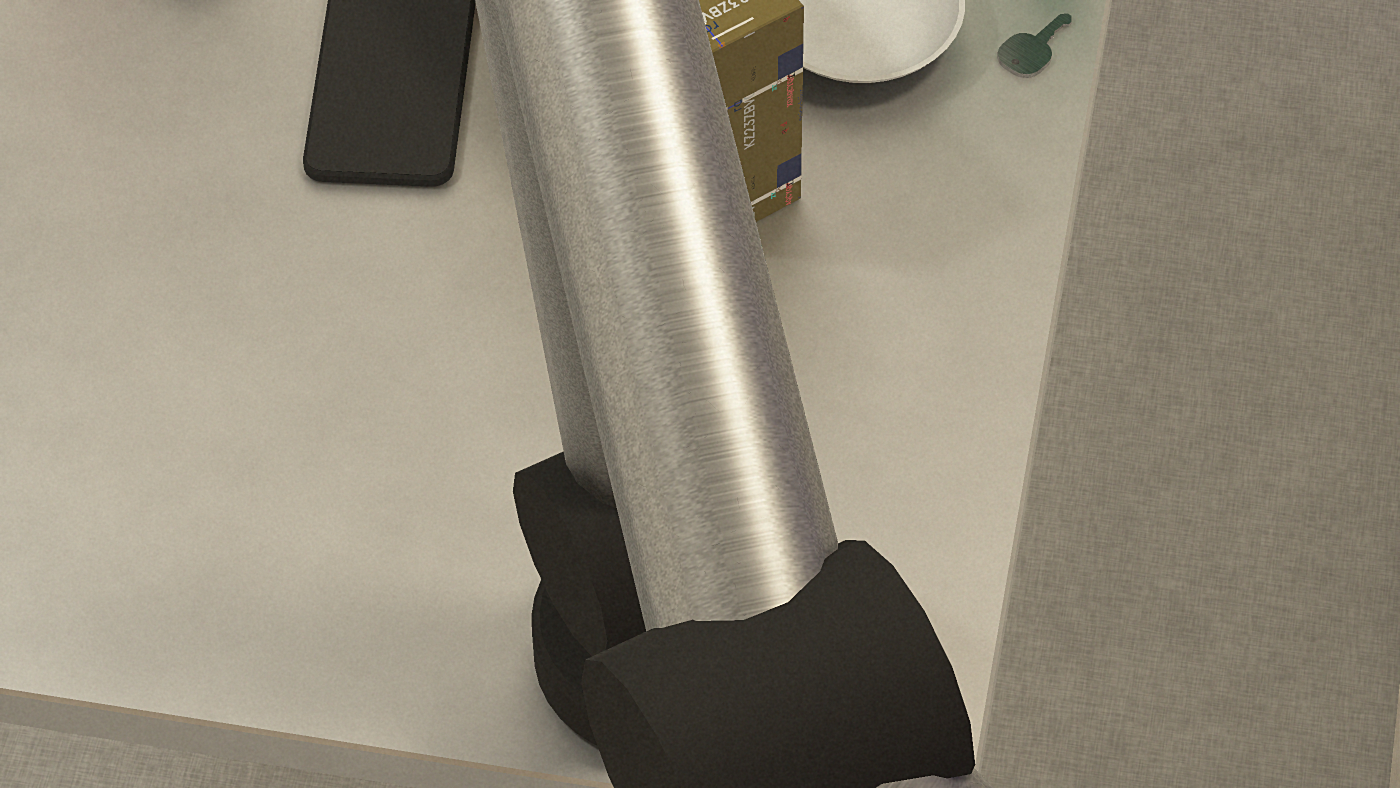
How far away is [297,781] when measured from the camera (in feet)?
9.461

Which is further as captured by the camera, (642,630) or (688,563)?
(642,630)

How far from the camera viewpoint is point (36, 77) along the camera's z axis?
2110 mm

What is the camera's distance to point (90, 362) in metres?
2.002

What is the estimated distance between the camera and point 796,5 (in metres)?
1.939

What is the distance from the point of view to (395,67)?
210.1 centimetres

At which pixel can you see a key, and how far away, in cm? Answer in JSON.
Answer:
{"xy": [1031, 49], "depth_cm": 211.1}

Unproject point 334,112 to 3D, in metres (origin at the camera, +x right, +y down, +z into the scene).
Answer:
(-0.185, -0.143, 2.084)

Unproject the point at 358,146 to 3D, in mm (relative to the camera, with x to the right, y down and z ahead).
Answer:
(-172, -125, 2070)

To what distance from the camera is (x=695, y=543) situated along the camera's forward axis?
1.331m

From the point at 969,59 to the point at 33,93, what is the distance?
0.481 meters

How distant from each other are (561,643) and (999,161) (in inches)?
14.87

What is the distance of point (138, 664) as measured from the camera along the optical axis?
6.230 feet

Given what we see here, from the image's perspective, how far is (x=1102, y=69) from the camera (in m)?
3.264

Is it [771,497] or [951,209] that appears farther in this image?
[951,209]

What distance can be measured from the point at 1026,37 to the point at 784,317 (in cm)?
21.9

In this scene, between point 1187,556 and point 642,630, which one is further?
point 1187,556

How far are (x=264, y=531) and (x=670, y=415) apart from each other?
632mm
